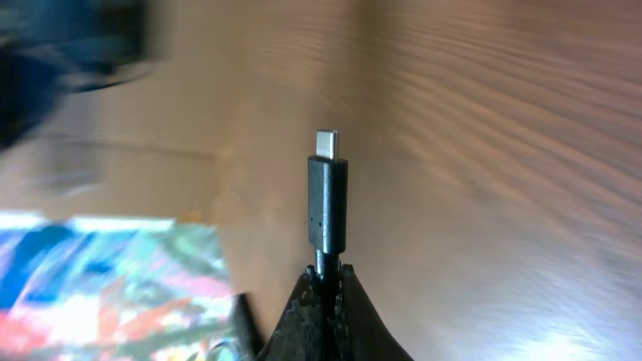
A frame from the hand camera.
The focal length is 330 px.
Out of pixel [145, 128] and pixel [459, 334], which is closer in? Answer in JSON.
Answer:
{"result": "pixel [459, 334]"}
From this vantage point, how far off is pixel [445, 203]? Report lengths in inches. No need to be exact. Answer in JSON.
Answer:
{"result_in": 10}
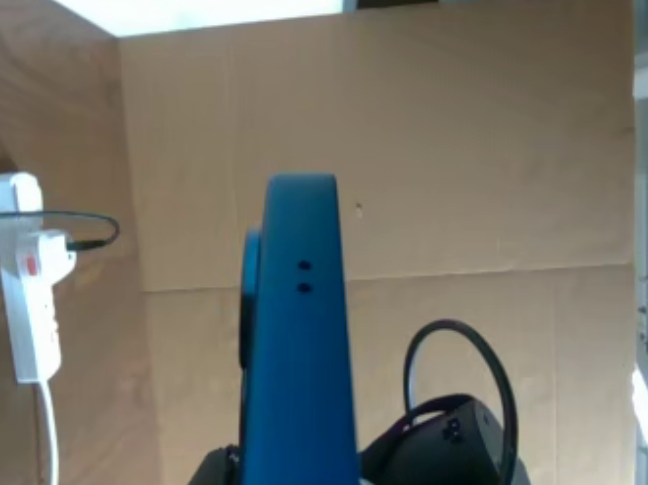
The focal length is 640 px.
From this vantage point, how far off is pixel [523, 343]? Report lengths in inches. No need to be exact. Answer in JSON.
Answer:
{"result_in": 39}
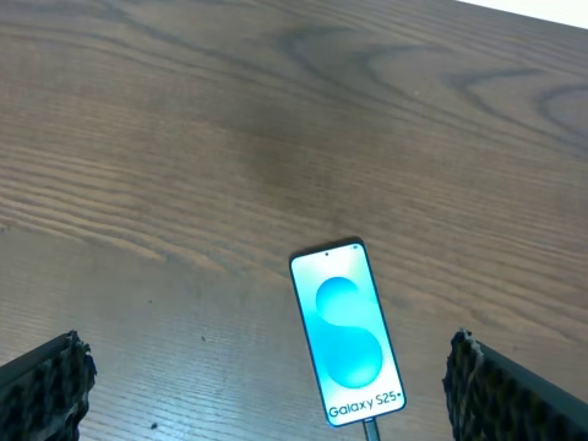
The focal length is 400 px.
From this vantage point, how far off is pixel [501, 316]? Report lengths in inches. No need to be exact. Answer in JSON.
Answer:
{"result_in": 16}
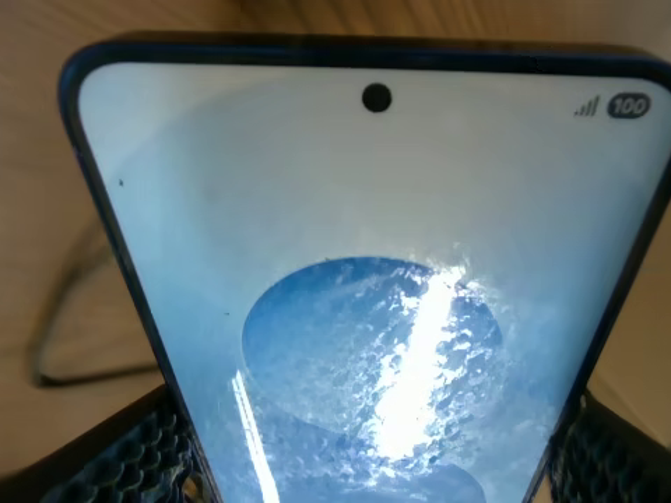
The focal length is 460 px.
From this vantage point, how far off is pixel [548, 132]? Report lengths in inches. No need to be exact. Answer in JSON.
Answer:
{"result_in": 2}
